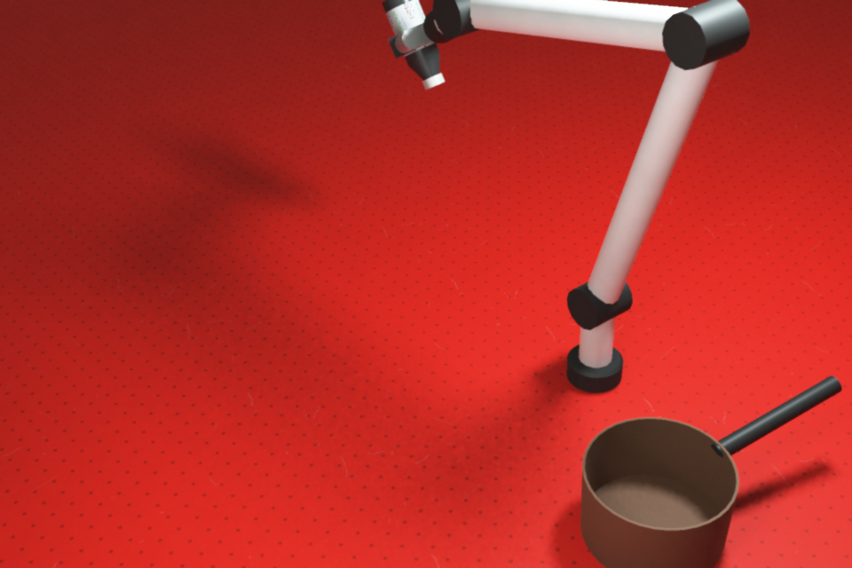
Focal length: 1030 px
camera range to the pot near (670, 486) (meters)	1.24
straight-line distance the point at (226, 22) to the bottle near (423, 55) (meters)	1.20
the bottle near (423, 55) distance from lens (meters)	1.45
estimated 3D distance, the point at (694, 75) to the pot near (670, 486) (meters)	0.50
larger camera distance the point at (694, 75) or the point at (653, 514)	point at (653, 514)
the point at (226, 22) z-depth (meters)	2.50
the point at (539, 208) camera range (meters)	1.77
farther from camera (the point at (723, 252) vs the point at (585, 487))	point at (723, 252)
